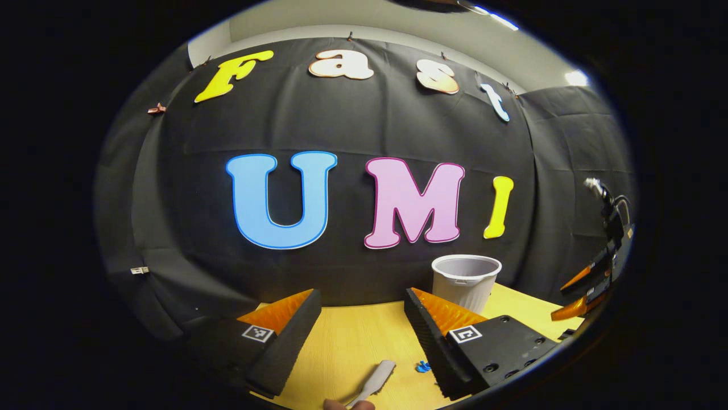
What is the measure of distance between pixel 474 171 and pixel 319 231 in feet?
1.616

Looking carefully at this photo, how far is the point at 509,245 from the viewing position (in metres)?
0.563

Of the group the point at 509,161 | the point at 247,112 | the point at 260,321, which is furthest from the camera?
the point at 509,161

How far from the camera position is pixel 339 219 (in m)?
0.420

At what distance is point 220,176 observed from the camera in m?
0.355

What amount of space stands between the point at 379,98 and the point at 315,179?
0.295m

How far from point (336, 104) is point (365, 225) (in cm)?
35.5

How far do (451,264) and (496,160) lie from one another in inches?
17.06

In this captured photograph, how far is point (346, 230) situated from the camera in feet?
1.413

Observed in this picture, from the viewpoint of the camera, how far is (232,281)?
41.1 centimetres

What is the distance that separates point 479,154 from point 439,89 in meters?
0.276

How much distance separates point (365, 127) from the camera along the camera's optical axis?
398 mm

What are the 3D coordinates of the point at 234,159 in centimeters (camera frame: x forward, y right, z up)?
(35.4, -31.9, 13.6)

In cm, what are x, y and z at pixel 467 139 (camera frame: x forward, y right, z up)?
(46.6, 32.6, 24.5)

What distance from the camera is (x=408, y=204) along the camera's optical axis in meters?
0.444

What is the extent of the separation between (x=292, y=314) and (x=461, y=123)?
639 mm

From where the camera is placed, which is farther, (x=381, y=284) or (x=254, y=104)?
(x=381, y=284)

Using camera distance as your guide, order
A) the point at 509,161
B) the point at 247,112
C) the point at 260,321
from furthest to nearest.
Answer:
1. the point at 509,161
2. the point at 247,112
3. the point at 260,321

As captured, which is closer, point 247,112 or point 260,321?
point 260,321

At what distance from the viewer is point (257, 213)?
37.4 centimetres

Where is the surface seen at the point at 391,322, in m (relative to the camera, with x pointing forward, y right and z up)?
(0.466, 0.089, -0.409)

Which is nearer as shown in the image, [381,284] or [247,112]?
[247,112]

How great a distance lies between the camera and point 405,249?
0.477 metres
